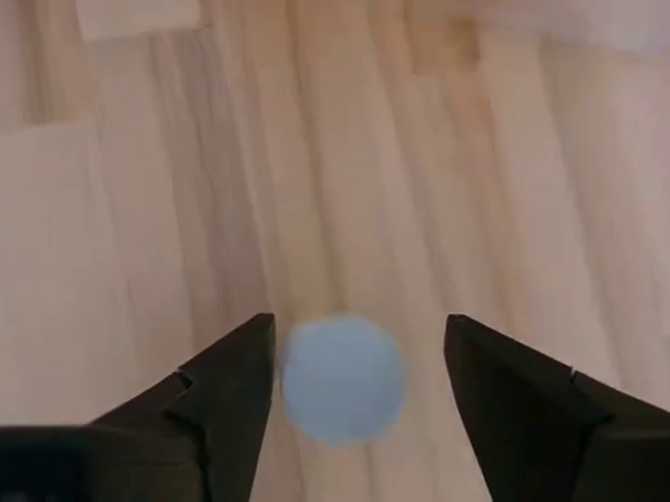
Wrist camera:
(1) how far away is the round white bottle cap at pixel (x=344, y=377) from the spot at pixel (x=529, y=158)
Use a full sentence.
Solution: The spot at pixel (x=529, y=158) and the round white bottle cap at pixel (x=344, y=377) are 4.6 inches apart.
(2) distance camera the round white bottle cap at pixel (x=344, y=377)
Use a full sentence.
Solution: Along the camera's viewing axis, the round white bottle cap at pixel (x=344, y=377) is 3.7 inches out.
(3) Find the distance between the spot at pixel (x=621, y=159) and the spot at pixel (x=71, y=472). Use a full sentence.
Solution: The distance of the spot at pixel (x=621, y=159) from the spot at pixel (x=71, y=472) is about 7.6 inches.
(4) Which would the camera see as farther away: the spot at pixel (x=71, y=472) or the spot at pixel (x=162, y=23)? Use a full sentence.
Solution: Seen from the camera, of the spot at pixel (x=71, y=472) and the spot at pixel (x=162, y=23) the further one is the spot at pixel (x=162, y=23).
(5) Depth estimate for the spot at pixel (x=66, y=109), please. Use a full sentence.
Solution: Judging by eye, the spot at pixel (x=66, y=109) is 6.0 inches from the camera.
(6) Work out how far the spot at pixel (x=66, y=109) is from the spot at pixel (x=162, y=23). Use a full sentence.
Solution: A string stretched from the spot at pixel (x=66, y=109) to the spot at pixel (x=162, y=23) would measure 1.8 inches.
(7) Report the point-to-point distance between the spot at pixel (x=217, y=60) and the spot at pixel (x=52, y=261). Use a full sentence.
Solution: The distance from the spot at pixel (x=217, y=60) to the spot at pixel (x=52, y=261) is 3.5 inches.
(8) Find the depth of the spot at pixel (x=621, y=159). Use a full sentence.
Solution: The range from the camera to the spot at pixel (x=621, y=159) is 6.7 inches.
